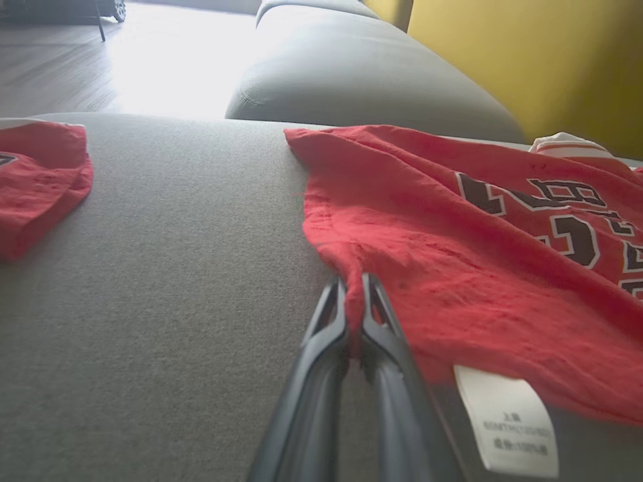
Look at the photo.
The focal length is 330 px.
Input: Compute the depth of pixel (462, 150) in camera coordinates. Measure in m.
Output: 0.270 m
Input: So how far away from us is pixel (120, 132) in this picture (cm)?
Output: 32.0 cm
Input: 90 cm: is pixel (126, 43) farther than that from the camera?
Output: yes
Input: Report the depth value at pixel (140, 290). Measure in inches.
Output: 7.1 in
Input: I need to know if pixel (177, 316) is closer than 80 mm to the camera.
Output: no
